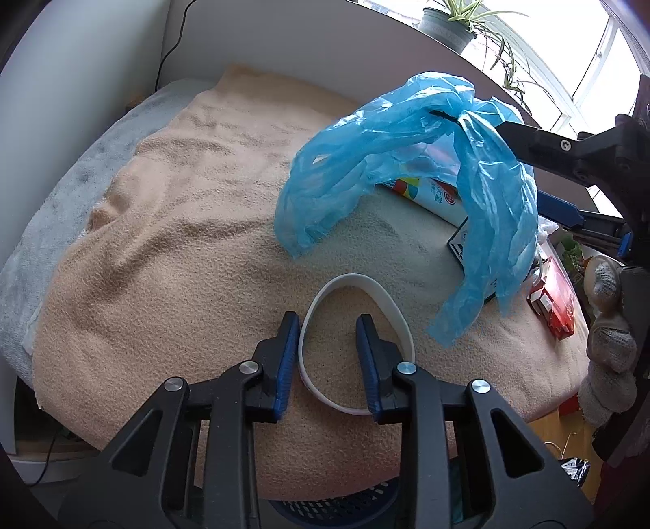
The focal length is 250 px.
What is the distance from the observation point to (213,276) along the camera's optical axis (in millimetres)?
118

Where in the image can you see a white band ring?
(389,301)

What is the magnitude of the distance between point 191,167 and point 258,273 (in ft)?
0.336

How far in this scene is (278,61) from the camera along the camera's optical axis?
0.933ft

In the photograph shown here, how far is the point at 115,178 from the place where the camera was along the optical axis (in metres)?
0.125

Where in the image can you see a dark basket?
[336,505]

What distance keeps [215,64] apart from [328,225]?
348mm

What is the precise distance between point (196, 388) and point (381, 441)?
0.086m

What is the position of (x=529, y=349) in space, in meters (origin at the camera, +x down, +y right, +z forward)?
(0.081, 0.181, 0.156)

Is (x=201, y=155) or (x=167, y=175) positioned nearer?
(x=167, y=175)

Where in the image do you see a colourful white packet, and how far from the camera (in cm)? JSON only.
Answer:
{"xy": [438, 195], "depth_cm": 20.8}

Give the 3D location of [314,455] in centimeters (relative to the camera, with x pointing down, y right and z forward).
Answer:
(8.8, -0.5, 8.7)

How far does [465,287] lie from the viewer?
94mm

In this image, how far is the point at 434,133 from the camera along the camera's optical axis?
95 mm

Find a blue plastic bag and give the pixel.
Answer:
(410, 163)

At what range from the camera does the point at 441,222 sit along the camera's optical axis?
0.212 metres

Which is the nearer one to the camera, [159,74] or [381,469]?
[381,469]

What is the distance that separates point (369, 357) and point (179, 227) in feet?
0.386

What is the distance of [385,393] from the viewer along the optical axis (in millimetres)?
68

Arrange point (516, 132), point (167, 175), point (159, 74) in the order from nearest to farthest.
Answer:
point (516, 132) < point (167, 175) < point (159, 74)

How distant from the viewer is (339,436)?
0.093 m
